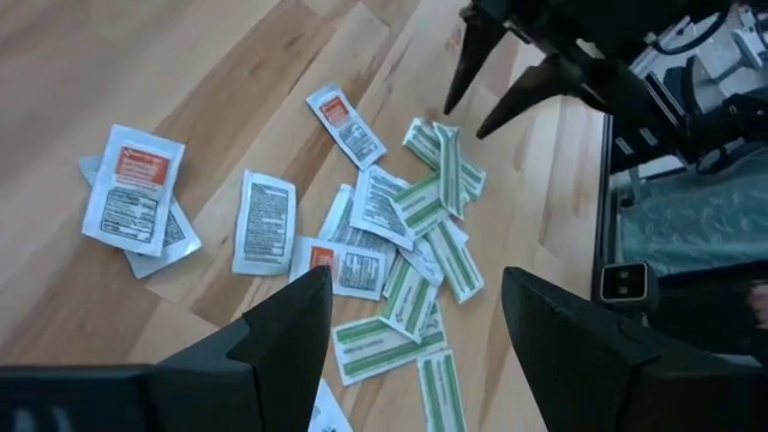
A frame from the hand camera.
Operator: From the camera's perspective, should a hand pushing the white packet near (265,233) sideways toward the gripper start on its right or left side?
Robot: Left
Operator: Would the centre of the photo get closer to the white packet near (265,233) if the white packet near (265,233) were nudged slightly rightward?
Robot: Yes
